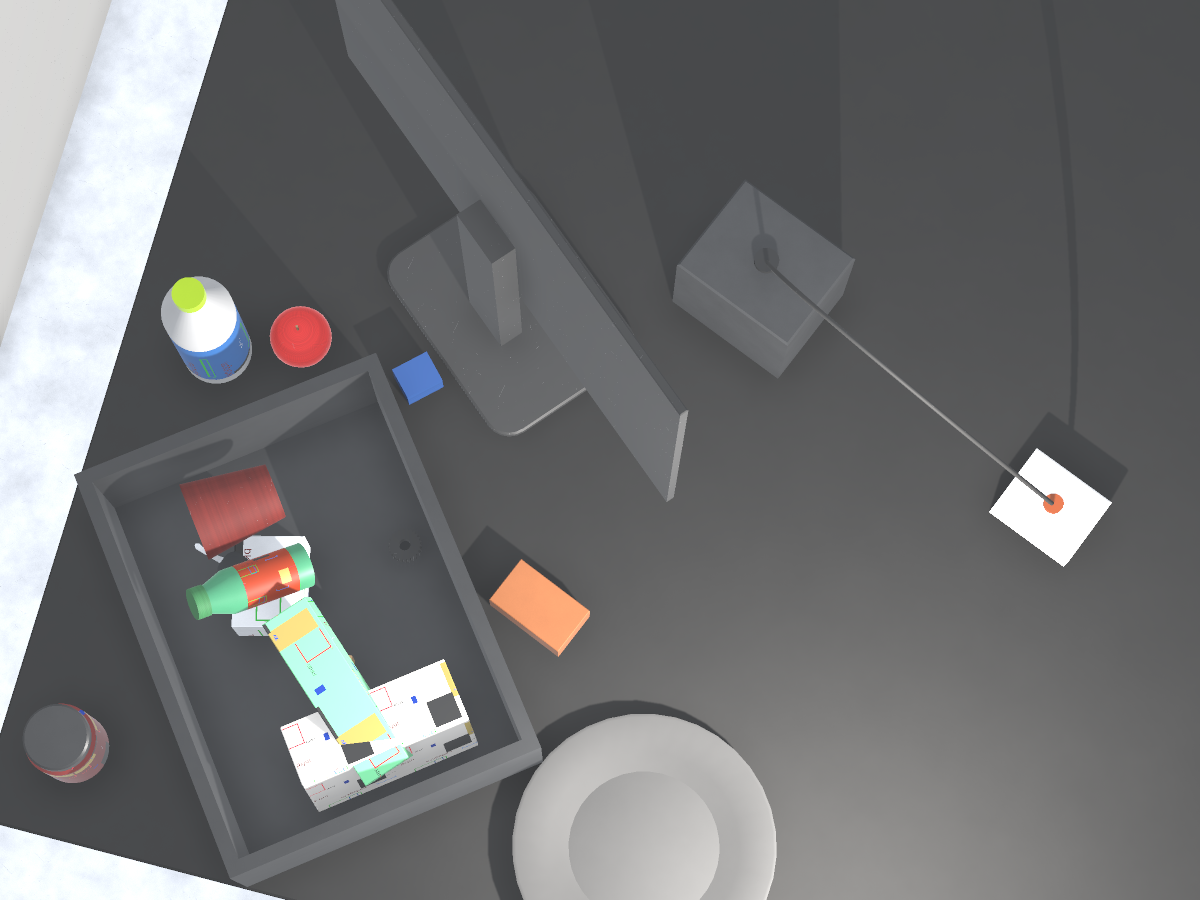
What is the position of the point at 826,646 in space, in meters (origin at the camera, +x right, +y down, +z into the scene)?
(0.217, 0.188, 2.453)

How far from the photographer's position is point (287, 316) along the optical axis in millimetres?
2471

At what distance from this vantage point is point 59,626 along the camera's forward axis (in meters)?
2.451

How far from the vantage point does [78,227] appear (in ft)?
10.408

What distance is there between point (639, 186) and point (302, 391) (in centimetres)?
41.7

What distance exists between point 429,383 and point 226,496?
0.240 metres

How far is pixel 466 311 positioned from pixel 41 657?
52.7 cm

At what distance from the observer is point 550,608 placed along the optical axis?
2.426 meters

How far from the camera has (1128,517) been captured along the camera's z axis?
2.484 metres

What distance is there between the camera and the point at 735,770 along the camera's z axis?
240.6cm

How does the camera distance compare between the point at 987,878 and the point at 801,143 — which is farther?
the point at 801,143

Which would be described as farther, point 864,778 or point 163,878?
point 163,878

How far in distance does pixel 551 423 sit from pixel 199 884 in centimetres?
83.7

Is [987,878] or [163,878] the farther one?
[163,878]

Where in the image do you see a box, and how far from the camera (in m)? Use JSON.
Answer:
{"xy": [413, 722], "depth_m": 2.332}

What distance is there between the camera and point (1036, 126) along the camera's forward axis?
257.5 cm

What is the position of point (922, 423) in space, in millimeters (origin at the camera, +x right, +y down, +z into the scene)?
(315, -26, 2504)

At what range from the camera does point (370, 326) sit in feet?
8.274

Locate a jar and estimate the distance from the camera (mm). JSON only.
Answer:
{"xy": [65, 743], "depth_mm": 2331}
